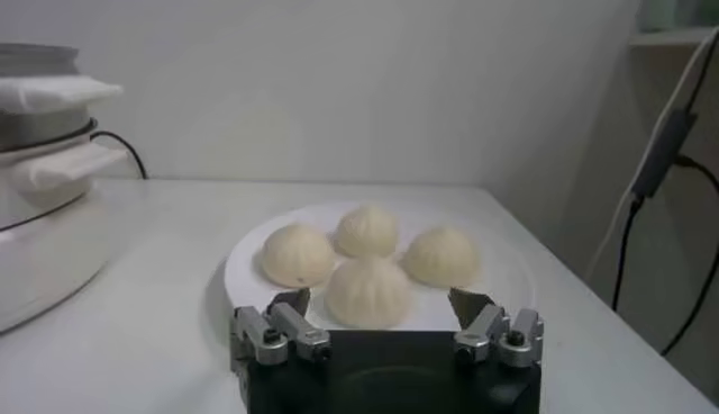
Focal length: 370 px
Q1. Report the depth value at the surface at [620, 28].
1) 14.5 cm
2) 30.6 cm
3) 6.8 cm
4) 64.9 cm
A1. 4) 64.9 cm

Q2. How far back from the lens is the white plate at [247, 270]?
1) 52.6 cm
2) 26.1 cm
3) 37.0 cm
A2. 3) 37.0 cm

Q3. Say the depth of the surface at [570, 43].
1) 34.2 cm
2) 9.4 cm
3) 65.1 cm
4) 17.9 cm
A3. 3) 65.1 cm

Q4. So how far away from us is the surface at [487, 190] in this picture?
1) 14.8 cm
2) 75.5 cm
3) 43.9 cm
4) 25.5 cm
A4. 2) 75.5 cm

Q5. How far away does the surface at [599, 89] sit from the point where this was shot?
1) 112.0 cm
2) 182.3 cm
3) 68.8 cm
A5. 3) 68.8 cm

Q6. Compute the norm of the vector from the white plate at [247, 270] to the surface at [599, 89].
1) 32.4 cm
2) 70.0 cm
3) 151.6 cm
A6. 2) 70.0 cm

